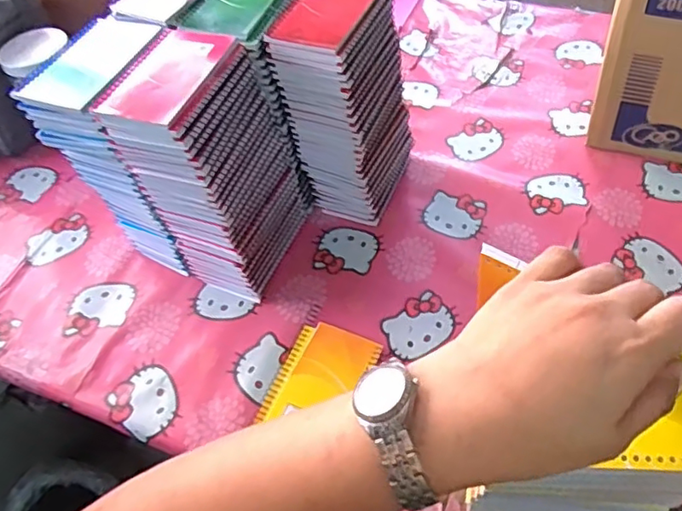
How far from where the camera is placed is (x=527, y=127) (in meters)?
0.824

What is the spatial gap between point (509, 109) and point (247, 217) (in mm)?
456

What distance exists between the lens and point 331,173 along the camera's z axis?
2.386 ft

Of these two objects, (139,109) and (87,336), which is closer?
(139,109)

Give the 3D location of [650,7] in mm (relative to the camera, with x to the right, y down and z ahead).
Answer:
(338, -271, 574)

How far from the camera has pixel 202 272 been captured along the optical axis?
74.7cm

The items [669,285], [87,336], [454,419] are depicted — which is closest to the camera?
[454,419]

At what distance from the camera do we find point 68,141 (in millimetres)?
614

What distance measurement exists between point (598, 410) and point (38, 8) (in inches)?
40.18

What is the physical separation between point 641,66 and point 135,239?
2.186ft

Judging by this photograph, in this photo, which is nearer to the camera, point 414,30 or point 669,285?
point 669,285

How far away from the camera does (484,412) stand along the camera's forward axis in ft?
0.776

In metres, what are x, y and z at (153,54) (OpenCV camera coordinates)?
(-0.183, -0.200, 0.572)

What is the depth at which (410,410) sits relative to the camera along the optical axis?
24.3 centimetres

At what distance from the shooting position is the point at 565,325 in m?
0.240

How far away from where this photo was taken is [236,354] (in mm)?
685

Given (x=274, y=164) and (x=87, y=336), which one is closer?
(x=274, y=164)

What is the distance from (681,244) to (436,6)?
0.633 metres

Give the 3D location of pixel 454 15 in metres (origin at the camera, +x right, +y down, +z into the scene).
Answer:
(0.210, -0.443, 1.009)

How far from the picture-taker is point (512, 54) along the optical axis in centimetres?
92.6

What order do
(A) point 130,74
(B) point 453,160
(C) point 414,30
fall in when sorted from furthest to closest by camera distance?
(C) point 414,30
(B) point 453,160
(A) point 130,74

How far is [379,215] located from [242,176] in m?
0.223

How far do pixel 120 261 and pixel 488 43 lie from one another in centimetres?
68.0
